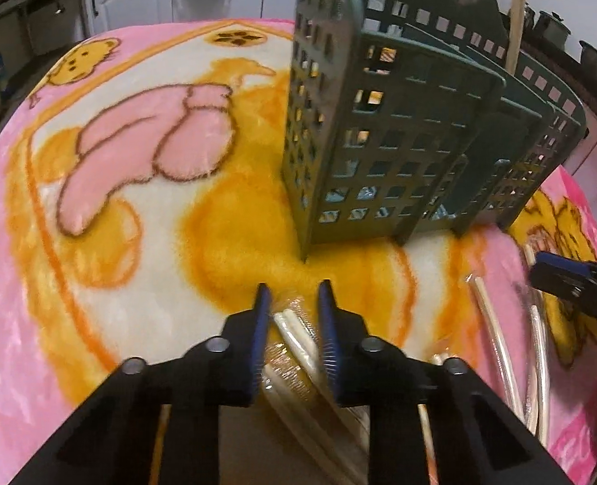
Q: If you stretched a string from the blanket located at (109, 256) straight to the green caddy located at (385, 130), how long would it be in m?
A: 0.140 m
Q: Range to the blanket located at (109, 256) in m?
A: 0.121 m
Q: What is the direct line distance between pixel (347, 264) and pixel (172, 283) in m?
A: 0.086 m
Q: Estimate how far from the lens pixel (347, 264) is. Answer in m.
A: 0.139 m
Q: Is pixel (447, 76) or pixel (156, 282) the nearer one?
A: pixel (447, 76)
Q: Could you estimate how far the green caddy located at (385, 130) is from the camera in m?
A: 0.084 m
